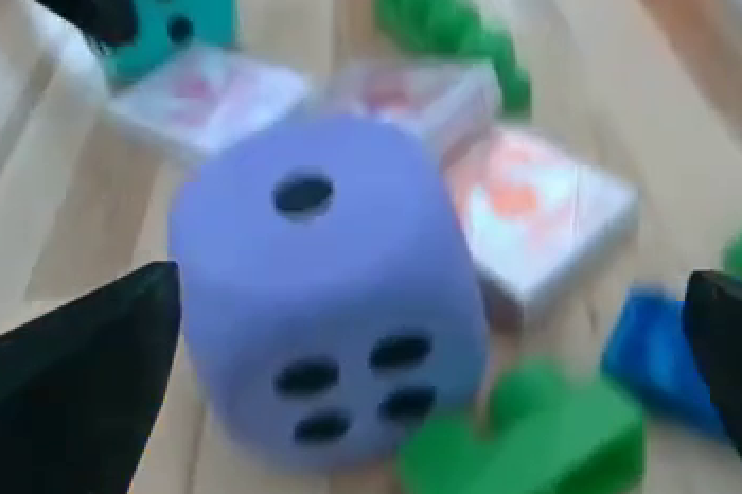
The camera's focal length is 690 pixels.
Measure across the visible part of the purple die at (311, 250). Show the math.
Real size ≈ 10.4 cm
Edges: (271, 130), (379, 454)
Size in the image = sqrt((379 - 271)^2 + (454 - 130)^2) = 342 px
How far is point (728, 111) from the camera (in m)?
0.307
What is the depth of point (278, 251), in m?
0.177
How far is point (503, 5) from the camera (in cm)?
40.5
